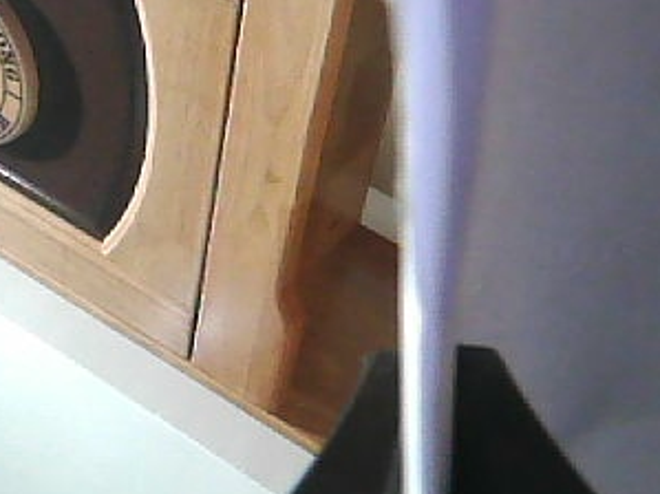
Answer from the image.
Depth estimate for the surface at x=495, y=340, please. (in millimeters) 281
Give me the range from the camera to the surface at x=76, y=486. (in millimeters) 1062
Next: depth of the surface at x=144, y=312 minus depth of the surface at x=455, y=281. (in millimeters) 605
Please tell me the depth of the surface at x=5, y=197 as seen from the camera. (in millimeters) 873
Quick one: depth of the surface at x=563, y=234? (in millimeters) 302
how far apart the surface at x=455, y=281 and the surface at x=495, y=340
(in millimeters) 37
Estimate, in the real 3D scene, the distance from the surface at x=5, y=197 to the surface at x=504, y=276. (in millimeters) 659
Range to the surface at x=504, y=276? (in millimeters) 286
